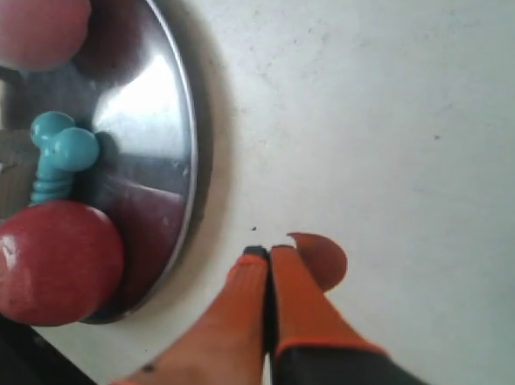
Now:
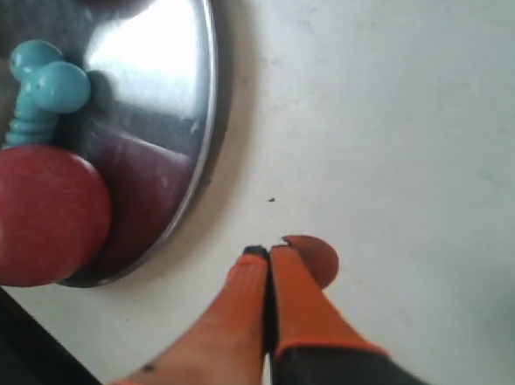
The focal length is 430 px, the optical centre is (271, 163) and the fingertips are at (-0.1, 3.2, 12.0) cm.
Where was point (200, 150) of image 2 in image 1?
[189, 189]
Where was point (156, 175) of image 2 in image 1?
[158, 215]
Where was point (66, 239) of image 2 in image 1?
[84, 280]
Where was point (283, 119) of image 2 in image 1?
[255, 157]
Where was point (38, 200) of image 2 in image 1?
[58, 248]
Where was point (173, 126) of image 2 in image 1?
[168, 171]
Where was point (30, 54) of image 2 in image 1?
[46, 124]
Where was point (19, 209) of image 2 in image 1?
[43, 257]
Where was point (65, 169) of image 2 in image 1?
[80, 219]
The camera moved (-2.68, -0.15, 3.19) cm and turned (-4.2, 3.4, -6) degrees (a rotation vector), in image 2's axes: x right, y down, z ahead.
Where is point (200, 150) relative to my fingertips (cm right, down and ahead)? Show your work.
Same point in image 1: (189, 189)
Lens distortion: small
With the camera's turn undone = (189, 189) rotated by (4.2, -3.4, 6) degrees = (162, 147)
Shift in x = 162 − 200 = -38 px
Pixels from centre = 162 − 271 = -109 px
Depth = (focal length × move right − pixels from centre × move ahead) / shift = (430 × (-2.68) − (-109) × 3.19) / (-38) = (-1152.4 − (-347.71)) / (-38) = -804.69 / (-38) = 21.2 cm
Right of the camera = (x − centre x) × depth / focal length = (200 − 271) × 21.2 / 430 = -3.5 cm
Down from the camera = (y − centre y) × depth / focal length = (150 − 163) × 21.2 / 430 = -0.6 cm
From the fingertips = (right, down, depth) − fingertips = (-3.5, -0.6, 21.2) − (-0.1, 3.2, 12.0) = (-3.4, -3.8, 9.2) cm
Is that point where the fingertips would close? no
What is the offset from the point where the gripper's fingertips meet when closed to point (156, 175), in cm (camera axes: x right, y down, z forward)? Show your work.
Same point in image 1: (158, 215)
Lens distortion: small
With the camera's turn undone = (158, 215) rotated by (4.2, -3.4, 6) degrees = (128, 170)
Shift in x = 128 − 156 = -28 px
Pixels from centre = 128 − 271 = -143 px
Depth = (focal length × move right − pixels from centre × move ahead) / shift = (430 × (-2.68) − (-143) × 3.19) / (-28) = (-1152.4 − (-456.17)) / (-28) = -696.23 / (-28) = 24.9 cm
Right of the camera = (x − centre x) × depth / focal length = (156 − 271) × 24.9 / 430 = -6.7 cm
Down from the camera = (y − centre y) × depth / focal length = (175 − 163) × 24.9 / 430 = 0.7 cm
From the fingertips = (right, down, depth) − fingertips = (-6.7, 0.7, 24.9) − (-0.1, 3.2, 12.0) = (-6.6, -2.5, 12.9) cm
Is that point where the fingertips would close? no
